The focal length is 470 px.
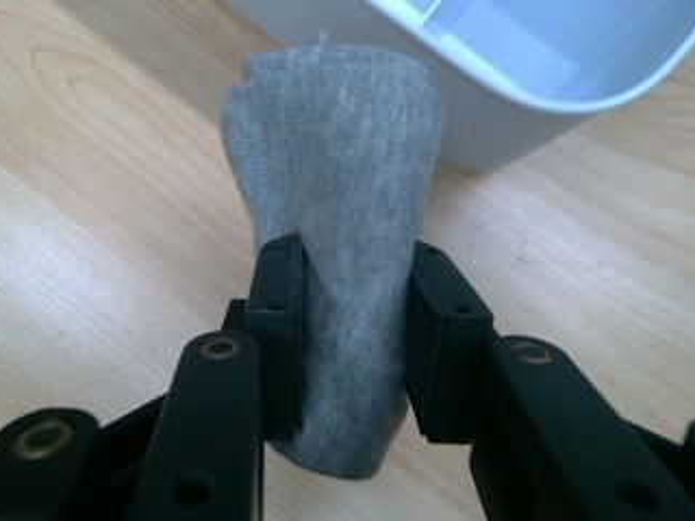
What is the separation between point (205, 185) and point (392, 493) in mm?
146

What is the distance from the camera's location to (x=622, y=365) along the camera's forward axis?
0.201 m

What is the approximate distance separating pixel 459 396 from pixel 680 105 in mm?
205

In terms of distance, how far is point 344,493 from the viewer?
0.188 meters

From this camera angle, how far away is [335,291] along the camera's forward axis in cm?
8.1

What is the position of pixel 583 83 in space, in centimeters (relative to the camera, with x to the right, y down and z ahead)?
(9.4, -7.1, 19.6)

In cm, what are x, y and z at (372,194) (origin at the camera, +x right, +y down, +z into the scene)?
(0.4, -1.1, 7.8)

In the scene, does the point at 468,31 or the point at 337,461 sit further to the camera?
the point at 468,31

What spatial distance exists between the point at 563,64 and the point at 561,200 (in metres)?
0.060

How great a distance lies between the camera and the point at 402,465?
190 mm

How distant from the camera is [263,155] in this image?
0.088 meters

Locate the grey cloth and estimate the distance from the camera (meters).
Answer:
(335, 140), 0.078 meters

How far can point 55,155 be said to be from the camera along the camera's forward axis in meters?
0.188

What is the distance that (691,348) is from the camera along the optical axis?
204 millimetres

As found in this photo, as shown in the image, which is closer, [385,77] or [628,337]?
[385,77]

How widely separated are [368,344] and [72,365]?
0.156m

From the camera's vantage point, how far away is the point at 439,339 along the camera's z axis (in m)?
0.073

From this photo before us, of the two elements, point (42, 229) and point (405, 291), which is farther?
point (42, 229)
